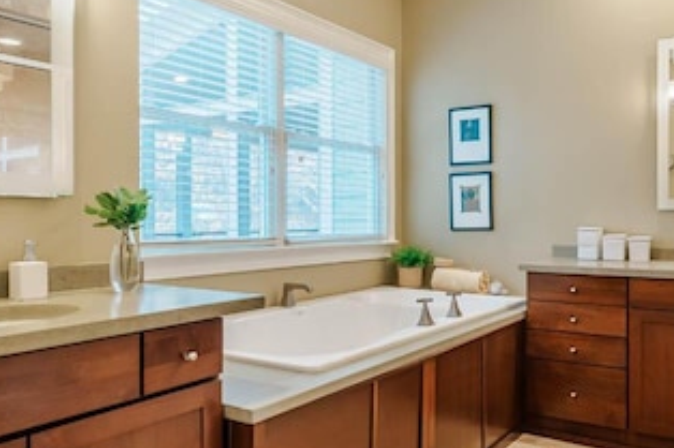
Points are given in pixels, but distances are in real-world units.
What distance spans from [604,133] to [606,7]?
0.73 m

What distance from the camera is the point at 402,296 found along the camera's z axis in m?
3.49

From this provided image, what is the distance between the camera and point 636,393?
8.68 ft

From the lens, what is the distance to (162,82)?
2837 mm

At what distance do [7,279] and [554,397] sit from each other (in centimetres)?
241

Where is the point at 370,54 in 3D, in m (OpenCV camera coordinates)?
(0.24, -1.09, 3.85)

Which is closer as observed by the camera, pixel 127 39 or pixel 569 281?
pixel 127 39

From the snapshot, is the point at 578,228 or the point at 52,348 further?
the point at 578,228

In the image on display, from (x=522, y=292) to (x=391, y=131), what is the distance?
4.56 ft

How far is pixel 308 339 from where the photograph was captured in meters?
3.15

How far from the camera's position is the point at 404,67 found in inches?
160

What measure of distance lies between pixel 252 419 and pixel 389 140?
2.67 metres

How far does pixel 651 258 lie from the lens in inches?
119

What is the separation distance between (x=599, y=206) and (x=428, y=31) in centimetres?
167

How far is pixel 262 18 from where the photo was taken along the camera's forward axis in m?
3.18

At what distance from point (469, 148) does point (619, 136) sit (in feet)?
3.14

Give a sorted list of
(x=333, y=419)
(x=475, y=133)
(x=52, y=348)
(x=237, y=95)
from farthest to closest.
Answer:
1. (x=475, y=133)
2. (x=237, y=95)
3. (x=333, y=419)
4. (x=52, y=348)

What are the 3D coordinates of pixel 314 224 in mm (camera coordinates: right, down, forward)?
(-99, -1, 3547)

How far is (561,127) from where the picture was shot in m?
3.36

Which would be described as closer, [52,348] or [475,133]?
[52,348]

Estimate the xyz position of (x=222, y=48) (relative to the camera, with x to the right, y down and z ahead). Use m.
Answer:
(-0.53, -0.86, 3.07)

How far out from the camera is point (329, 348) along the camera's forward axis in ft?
10.6

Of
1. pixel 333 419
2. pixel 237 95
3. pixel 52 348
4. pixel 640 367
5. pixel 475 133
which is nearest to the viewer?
pixel 52 348
